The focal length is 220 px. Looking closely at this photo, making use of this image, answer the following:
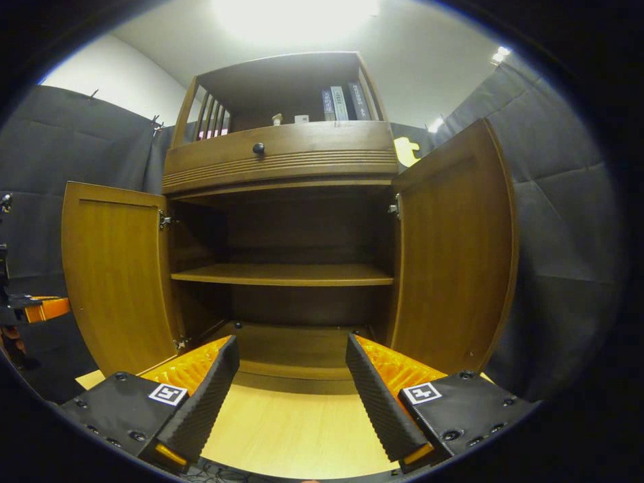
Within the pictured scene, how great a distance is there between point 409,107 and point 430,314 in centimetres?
177.1

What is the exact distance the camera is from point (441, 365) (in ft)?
0.700

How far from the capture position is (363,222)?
2.490 ft

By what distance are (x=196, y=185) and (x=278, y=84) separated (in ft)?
1.935

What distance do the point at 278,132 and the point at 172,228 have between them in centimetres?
36.8

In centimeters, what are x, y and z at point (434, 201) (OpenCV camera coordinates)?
(15.7, -6.3, 27.0)

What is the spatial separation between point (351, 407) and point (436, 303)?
0.424 metres

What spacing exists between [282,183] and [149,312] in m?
0.447

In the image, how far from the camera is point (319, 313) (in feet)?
2.713

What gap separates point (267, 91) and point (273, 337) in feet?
3.471

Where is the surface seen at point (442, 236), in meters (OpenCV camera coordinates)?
(0.158, -0.008, 0.257)

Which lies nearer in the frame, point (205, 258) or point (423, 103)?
point (205, 258)

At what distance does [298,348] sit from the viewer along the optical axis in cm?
61.6

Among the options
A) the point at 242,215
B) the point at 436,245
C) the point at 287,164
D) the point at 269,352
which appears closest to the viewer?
the point at 436,245

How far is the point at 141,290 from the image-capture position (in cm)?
34.8

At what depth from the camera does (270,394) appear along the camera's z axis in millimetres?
463

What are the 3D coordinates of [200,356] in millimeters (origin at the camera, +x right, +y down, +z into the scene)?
(-68, 77, 97)

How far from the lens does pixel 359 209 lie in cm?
75.5

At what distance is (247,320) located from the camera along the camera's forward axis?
824 mm

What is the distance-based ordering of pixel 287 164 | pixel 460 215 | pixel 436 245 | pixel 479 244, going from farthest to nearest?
pixel 287 164, pixel 436 245, pixel 460 215, pixel 479 244

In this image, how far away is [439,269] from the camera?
26.4 cm

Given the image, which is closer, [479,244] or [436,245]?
[479,244]

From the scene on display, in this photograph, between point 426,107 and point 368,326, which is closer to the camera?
point 368,326
